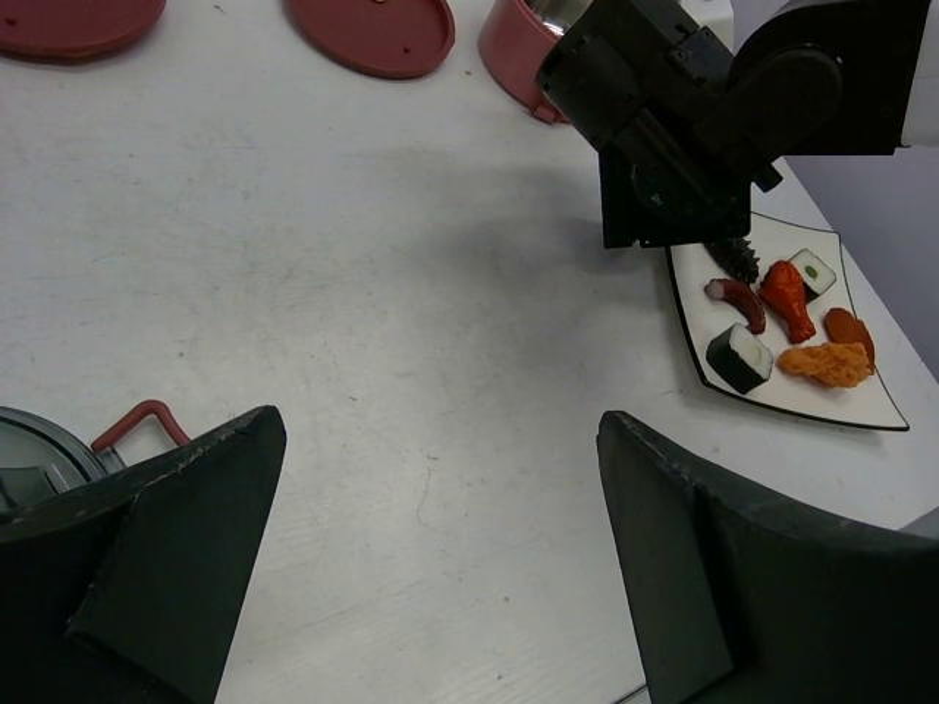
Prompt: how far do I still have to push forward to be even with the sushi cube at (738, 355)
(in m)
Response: Roughly 0.183 meters

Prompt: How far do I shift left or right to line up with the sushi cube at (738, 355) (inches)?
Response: Right: 8.1 inches

